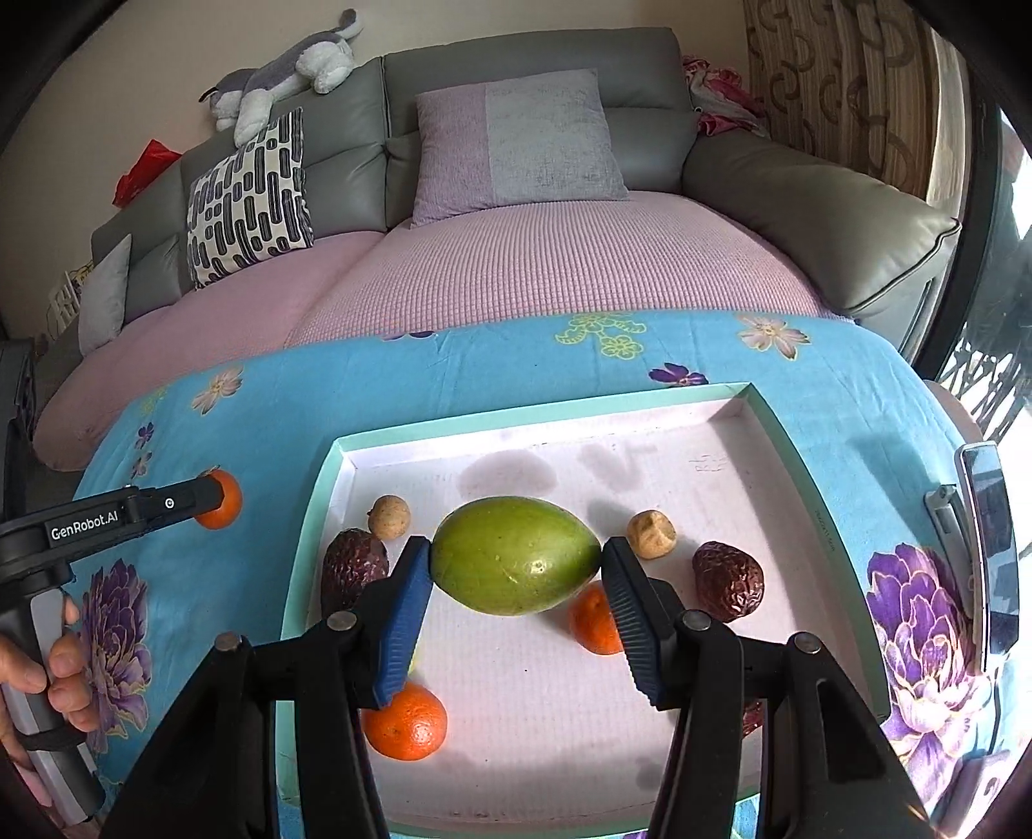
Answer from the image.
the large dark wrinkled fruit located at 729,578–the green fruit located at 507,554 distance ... 11.6 centimeters
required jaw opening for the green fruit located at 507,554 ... 3.6 centimeters
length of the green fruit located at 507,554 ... 5.2 centimeters
